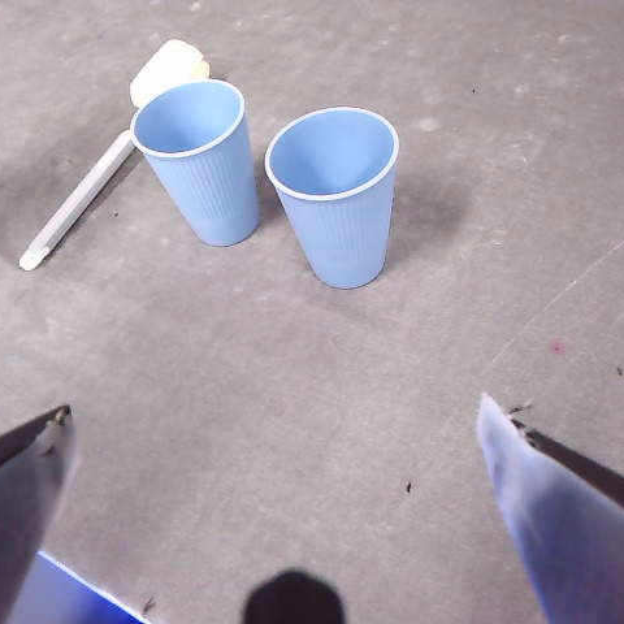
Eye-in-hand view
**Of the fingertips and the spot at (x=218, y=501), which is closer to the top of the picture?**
The fingertips are closer to the top edge than the spot at (x=218, y=501).

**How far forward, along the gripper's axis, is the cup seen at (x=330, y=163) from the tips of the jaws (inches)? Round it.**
Close to 12 inches.

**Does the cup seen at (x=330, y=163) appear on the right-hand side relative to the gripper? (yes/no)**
yes

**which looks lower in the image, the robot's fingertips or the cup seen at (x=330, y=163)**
The robot's fingertips are lower in the image.

